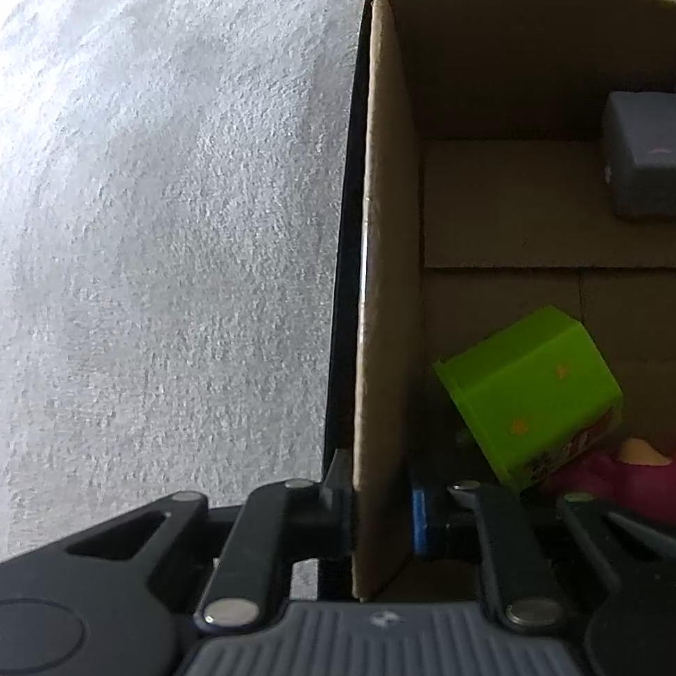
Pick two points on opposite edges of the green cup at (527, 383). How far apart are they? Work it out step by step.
Actual size: about 4.7 cm
Endpoints: (499, 330), (570, 461)
Apparent size = sqrt((570 - 499)^2 + (461 - 330)^2) = 149 px
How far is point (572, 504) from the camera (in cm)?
9.2
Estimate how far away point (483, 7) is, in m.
0.14
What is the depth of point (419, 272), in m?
0.20
